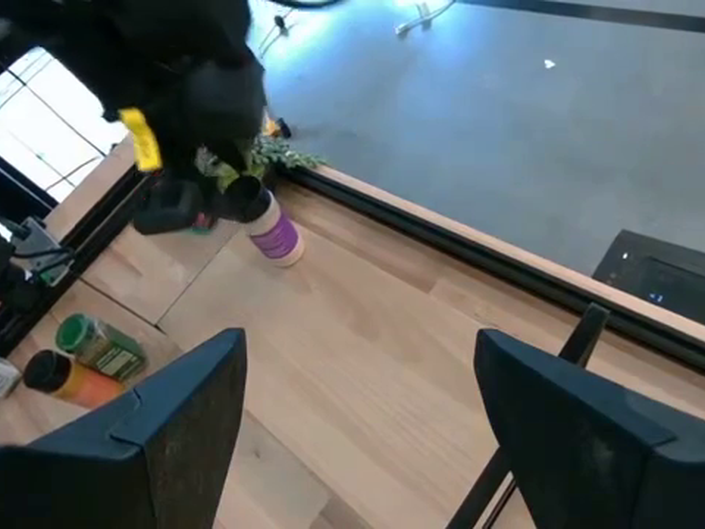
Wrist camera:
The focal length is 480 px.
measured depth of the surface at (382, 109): 1.853 m
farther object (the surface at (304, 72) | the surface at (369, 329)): the surface at (304, 72)
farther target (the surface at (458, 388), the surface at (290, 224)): the surface at (290, 224)
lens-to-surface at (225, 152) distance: 0.440 m
